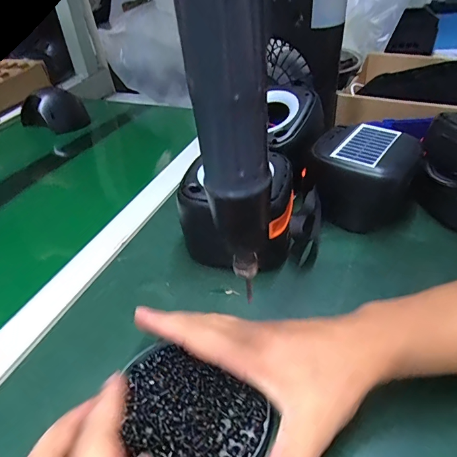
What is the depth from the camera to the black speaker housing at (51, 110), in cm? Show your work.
Edge pixels: (22, 104), (90, 122)
True size parallel to the image plane ≈ 13.2 cm
Apparent size = √((90 - 22)² + (122 - 104)²) = 70 px
Focal length ≈ 390 px
Depth = focal length × true size / apparent size = 390 × 13.2 / 70 = 73.5 cm
